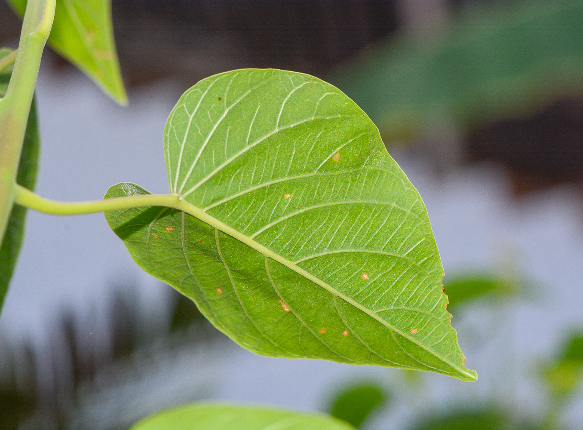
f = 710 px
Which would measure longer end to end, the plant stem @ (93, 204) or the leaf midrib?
The leaf midrib
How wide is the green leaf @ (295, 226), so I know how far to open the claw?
7.6 centimetres
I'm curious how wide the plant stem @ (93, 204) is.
0.3 centimetres
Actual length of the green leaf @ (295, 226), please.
12.0 centimetres
